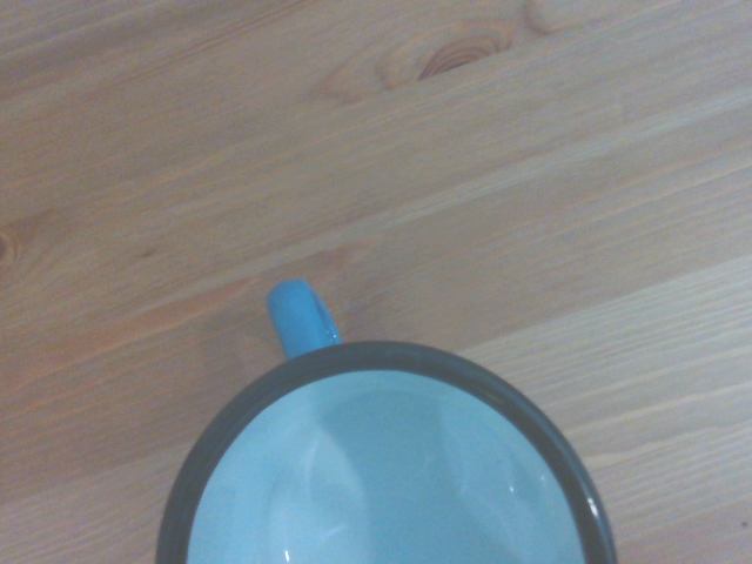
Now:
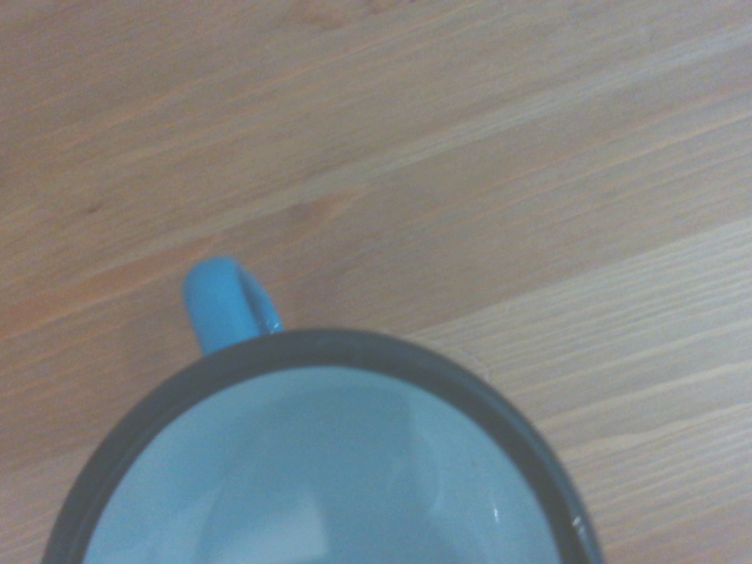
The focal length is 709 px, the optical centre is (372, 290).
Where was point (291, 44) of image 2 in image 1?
[319, 114]
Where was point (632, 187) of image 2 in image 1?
[610, 240]
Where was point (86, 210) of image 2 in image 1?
[141, 255]
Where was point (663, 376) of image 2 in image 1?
[636, 403]
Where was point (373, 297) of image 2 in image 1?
[387, 332]
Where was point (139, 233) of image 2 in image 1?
[186, 275]
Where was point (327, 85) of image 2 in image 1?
[348, 150]
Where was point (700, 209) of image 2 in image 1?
[668, 260]
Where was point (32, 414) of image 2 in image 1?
[91, 431]
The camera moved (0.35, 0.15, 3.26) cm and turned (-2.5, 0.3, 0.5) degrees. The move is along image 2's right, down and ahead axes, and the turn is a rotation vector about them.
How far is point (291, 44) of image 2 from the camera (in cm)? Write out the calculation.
Same point in image 1: (319, 114)
Lens distortion: small
Without the rotation = (319, 114) rotated by (2.5, -0.3, -0.5) degrees = (313, 81)
Parallax in y = 81 − 44 = 37 px
Pixels from centre = 81 − 290 = -209 px
Depth = (focal length × move down − pixels from centre × move ahead) ÷ parallax = (709 × 0.15 − (-209) × 3.26) ÷ 37 = (106.35 − (-681.34)) ÷ 37 = 787.69 ÷ 37 = 21.3 cm
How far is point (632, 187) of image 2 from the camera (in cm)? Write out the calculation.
Same point in image 1: (610, 240)
Lens distortion: small
Without the rotation = (610, 240) rotated by (2.5, -0.3, -0.5) degrees = (606, 207)
Parallax in x = 606 − 632 = -26 px
Pixels from centre = 606 − 372 = 234 px
Depth = (focal length × move right − pixels from centre × move ahead) ÷ parallax = (709 × 0.35 − 234 × 3.26) ÷ (-26) = (248.15 − 762.84) ÷ (-26) = -514.69 ÷ (-26) = 19.8 cm
